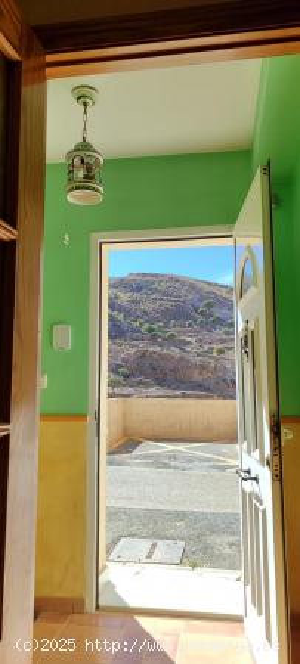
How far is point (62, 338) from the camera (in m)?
2.633
